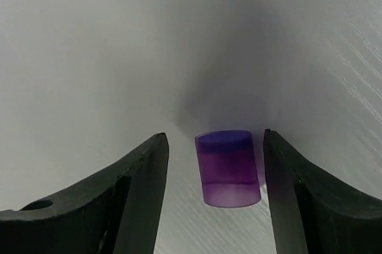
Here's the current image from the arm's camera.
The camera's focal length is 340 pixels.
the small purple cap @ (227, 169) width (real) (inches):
1.0
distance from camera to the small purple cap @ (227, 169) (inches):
5.6
